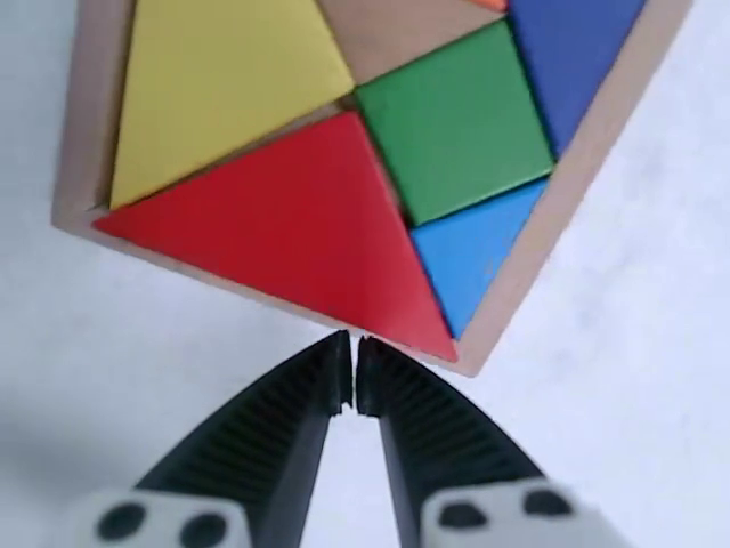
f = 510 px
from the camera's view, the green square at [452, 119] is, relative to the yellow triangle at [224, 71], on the right.
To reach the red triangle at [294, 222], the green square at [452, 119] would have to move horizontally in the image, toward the left.
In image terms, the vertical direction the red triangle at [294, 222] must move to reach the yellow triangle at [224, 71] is up.
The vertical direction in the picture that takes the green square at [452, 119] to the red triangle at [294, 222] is down.
